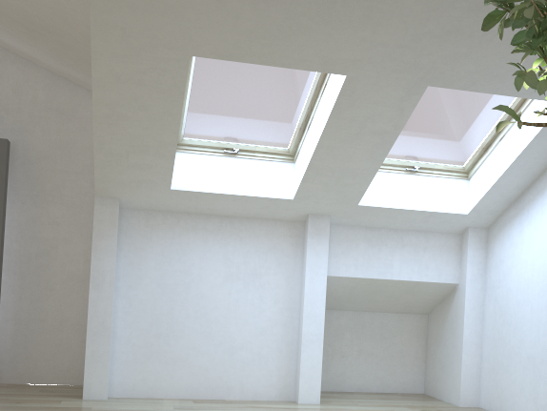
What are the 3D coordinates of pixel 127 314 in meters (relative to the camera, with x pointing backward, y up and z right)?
(-7.51, -0.96, -1.27)

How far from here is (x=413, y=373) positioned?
876 centimetres

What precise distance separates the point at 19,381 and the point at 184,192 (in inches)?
99.8

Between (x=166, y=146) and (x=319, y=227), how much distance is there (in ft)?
5.68

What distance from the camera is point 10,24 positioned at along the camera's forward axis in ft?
24.1

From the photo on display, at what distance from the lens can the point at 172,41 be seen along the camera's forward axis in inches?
218

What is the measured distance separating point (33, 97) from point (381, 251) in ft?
11.8

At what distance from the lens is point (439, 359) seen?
8388 mm

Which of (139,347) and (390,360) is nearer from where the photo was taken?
(139,347)

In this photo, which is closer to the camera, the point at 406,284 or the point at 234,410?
the point at 234,410

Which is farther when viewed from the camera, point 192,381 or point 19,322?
point 19,322

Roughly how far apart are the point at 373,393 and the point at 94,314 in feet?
9.89

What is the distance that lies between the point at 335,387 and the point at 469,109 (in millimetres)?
3325

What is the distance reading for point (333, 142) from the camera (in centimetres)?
660

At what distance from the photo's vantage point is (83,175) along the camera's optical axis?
8398 mm

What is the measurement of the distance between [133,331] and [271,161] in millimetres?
1910

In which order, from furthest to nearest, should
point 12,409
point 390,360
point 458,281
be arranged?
point 390,360, point 458,281, point 12,409

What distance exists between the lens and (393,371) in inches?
343

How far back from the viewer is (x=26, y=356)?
26.7ft

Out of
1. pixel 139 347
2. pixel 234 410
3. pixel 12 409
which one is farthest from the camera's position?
pixel 139 347

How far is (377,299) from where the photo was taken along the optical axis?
8.42m

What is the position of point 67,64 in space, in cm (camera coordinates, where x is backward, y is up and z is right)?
(-781, 122, -179)

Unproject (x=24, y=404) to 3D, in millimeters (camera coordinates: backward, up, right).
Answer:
(-6774, -1572, -1952)
